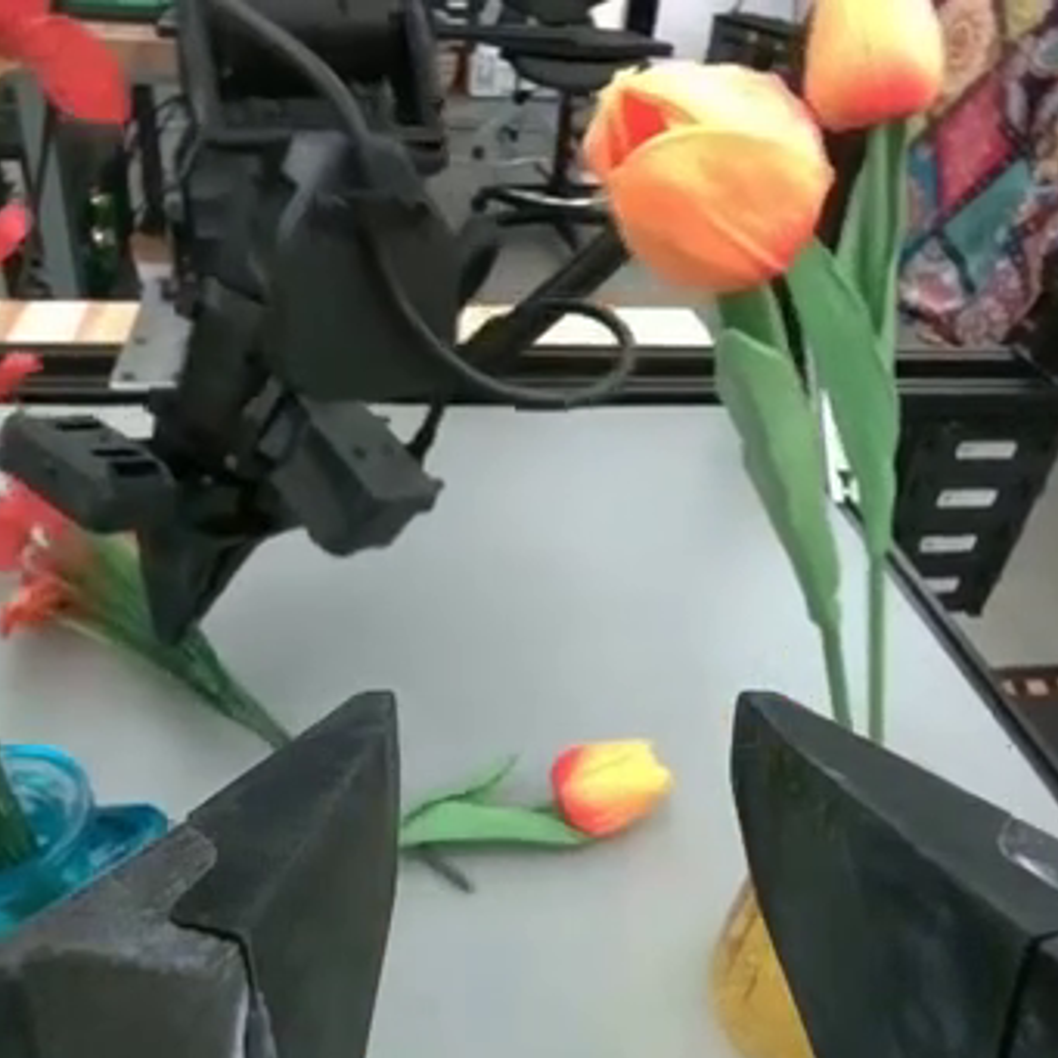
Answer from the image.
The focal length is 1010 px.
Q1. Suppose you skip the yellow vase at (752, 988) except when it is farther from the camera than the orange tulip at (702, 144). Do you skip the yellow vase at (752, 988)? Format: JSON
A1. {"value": "no"}

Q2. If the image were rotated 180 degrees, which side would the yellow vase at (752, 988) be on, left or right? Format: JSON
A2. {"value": "left"}

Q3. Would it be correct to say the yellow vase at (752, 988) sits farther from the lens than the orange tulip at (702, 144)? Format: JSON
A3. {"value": "yes"}

